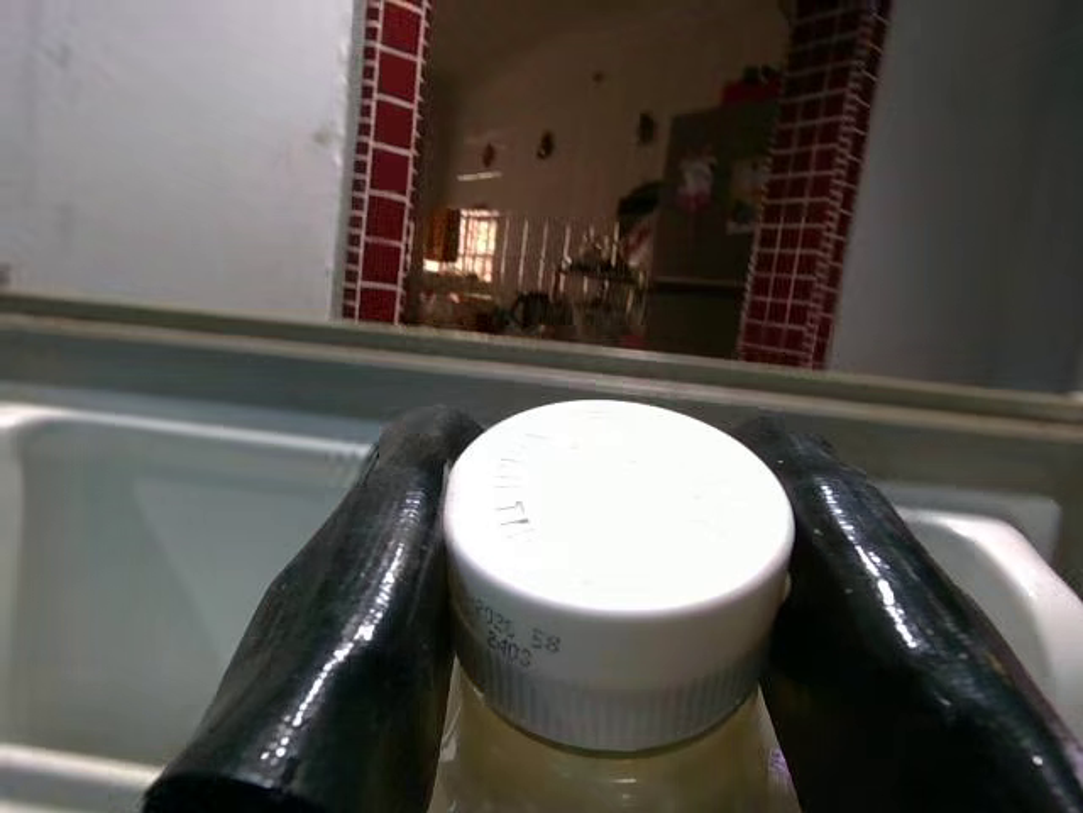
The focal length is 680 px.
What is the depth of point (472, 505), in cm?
6.7
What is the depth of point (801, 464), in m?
0.076
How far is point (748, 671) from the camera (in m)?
0.066
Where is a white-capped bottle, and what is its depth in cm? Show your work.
Pixel: (618, 534)
Endpoints: (453, 604), (773, 616)
Apparent size = sqrt((773 - 453)**2 + (616 - 604)**2) = 320 px
Real size ~ 3.1 cm
Distance = focal length * real size / apparent size = 680 * 3.1 / 320 = 6.6 cm
